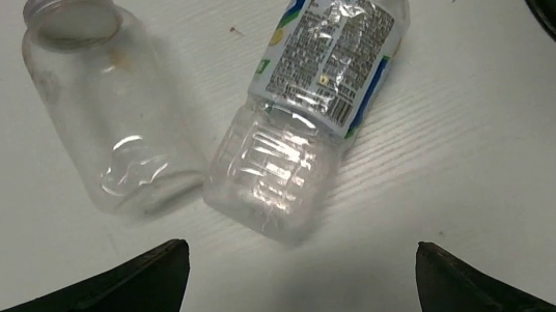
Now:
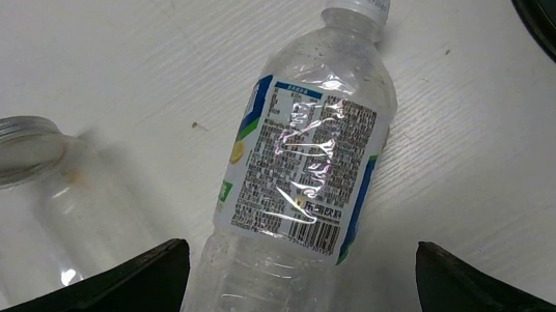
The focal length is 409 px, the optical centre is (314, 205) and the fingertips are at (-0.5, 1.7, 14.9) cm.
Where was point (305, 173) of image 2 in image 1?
[332, 57]
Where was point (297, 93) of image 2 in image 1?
out of view
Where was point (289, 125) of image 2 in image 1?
[325, 17]
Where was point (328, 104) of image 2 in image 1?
[358, 4]
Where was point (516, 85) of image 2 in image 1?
[504, 35]
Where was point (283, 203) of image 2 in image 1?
[310, 79]
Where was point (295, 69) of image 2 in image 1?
out of view
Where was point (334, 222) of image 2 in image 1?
[348, 100]
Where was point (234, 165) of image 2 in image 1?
[273, 46]
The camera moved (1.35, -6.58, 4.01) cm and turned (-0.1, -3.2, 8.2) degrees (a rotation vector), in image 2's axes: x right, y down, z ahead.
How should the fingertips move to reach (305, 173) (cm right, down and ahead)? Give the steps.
In image 1: (332, 57)
Lens distortion: small
With the camera's turn undone = (332, 57) rotated by (0.1, 3.2, -8.2) degrees = (333, 53)
Shift in y = 53 - 173 = -120 px
Pixels from centre = 53 - 205 = -152 px
Depth = (focal length * move down - pixels from centre * move ahead) / shift = (409 * (-6.58) - (-152) * 4.01) / (-120) = (-2691.22 - (-609.52)) / (-120) = -2081.7 / (-120) = 17.3 cm
Right of the camera = (x - centre x) * depth / focal length = (305 - 314) * 17.3 / 409 = -0.4 cm
Down from the camera = (y - centre y) * depth / focal length = (173 - 205) * 17.3 / 409 = -1.4 cm
From the fingertips = (right, down, depth) - fingertips = (-0.4, -1.4, 17.3) - (-0.5, 1.7, 14.9) = (0.1, -3.1, 2.4) cm
Would the fingertips close on that exact spot? no
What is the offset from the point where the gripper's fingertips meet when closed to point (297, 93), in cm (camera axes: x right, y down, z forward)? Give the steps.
In image 1: out of view, so can't triangulate
Depth ~ 17.2 cm
Right of the camera = (x - centre x) * depth / focal length = (297 - 314) * 17.2 / 409 = -0.7 cm
Down from the camera = (y - centre y) * depth / focal length = (93 - 205) * 17.2 / 409 = -4.7 cm
From the fingertips = (right, down, depth) - fingertips = (-0.7, -4.7, 17.2) - (-0.5, 1.7, 14.9) = (-0.2, -6.4, 2.3) cm
Would the fingertips close on that exact spot? no
